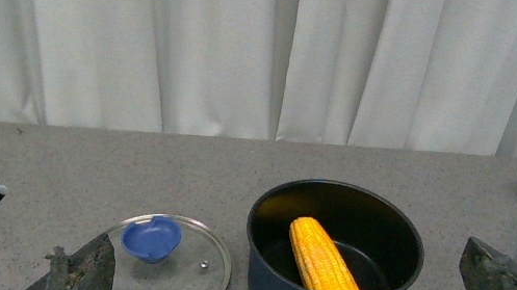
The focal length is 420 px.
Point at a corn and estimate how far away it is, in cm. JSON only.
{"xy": [326, 275], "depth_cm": 38.7}
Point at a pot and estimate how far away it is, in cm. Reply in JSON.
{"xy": [379, 244], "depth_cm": 46.1}
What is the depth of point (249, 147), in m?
0.697
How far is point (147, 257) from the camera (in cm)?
41.0
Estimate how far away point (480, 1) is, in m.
0.587
